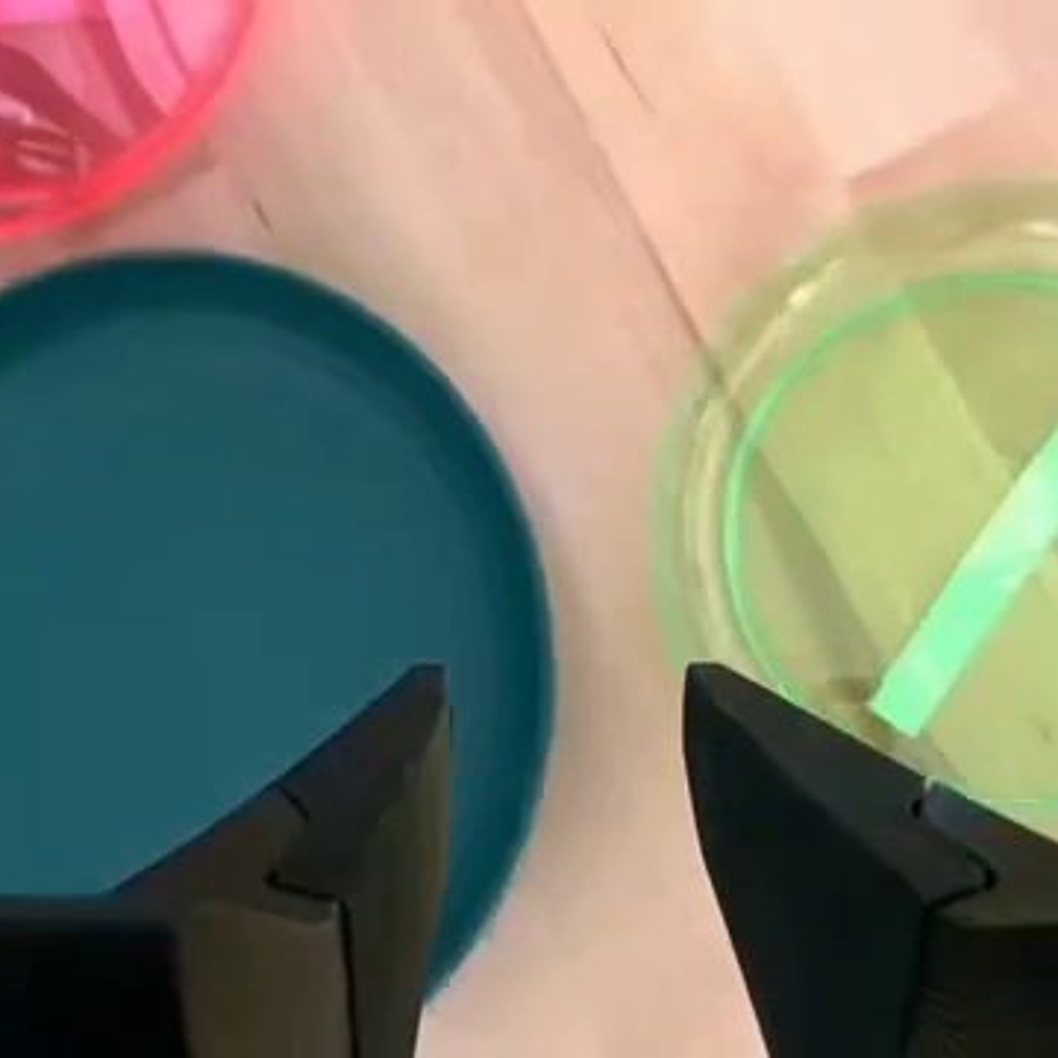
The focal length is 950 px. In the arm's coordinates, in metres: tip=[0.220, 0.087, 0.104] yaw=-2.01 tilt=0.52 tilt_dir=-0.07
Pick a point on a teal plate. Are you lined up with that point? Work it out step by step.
Teal plate: at (160, 515)
Where the gripper would land: (638, 675)
Gap right in the picture ~ -0.118 m
Gap up in the picture ~ 0.040 m
Picture right, in the arm's axes = (cos(yaw), sin(yaw)) = (cos(-2.01), sin(-2.01)) = (-0.425, -0.905)
Picture up, in the arm's axes = (-sin(yaw), cos(yaw)) = (0.905, -0.425)
Move = gap right * picture right + gap up * picture up = -0.118 * (-0.425, -0.905) + 0.040 * (0.905, -0.425) = (0.086, 0.090) m
Target = tip + move = (0.220, 0.087) + (0.086, 0.090) = (0.306, 0.177) m
Length of the move = sqrt(0.086**2 + 0.090**2) = 0.124 m
Lined up (within 0.02 m)? 0.124 >= 0.02, so no
